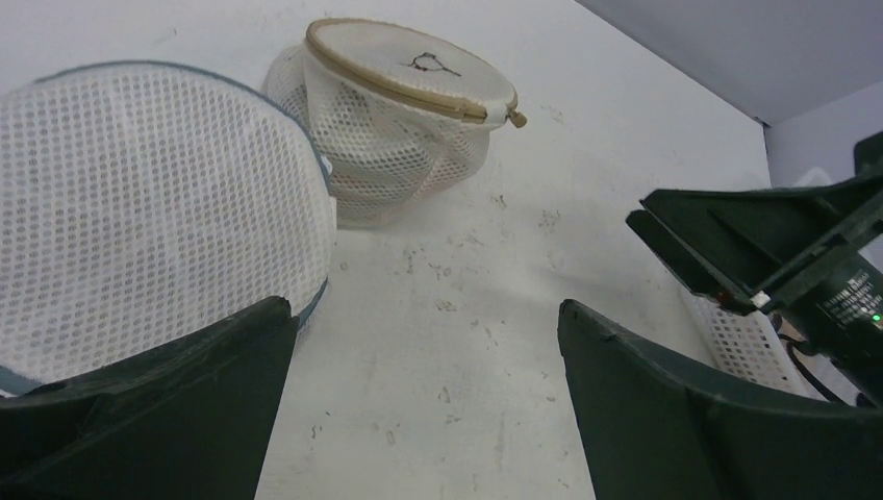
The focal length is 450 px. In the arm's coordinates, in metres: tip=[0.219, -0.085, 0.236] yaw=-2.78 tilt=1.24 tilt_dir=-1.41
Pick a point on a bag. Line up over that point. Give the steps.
Bag: pixel (400, 103)
Where the gripper would land: (284, 355)
Offset right in the image ≈ 0.026 m
Offset up in the image ≈ 0.143 m
Image right, in the arm's axes = (cos(yaw), sin(yaw)) = (cos(-2.78), sin(-2.78)) = (-0.935, -0.354)
Image up, in the arm's axes = (-sin(yaw), cos(yaw)) = (0.354, -0.935)
Move = offset right × image right + offset up × image up = 0.026 × (-0.935, -0.354) + 0.143 × (0.354, -0.935) = (0.026, -0.143) m
Goal = tip + move = (0.219, -0.085) + (0.026, -0.143) = (0.245, -0.228) m
Distance to move = √(0.026² + (-0.143)²) = 0.145 m
Lined up before the move (within 0.02 m)? 0.145 ≥ 0.02, so no
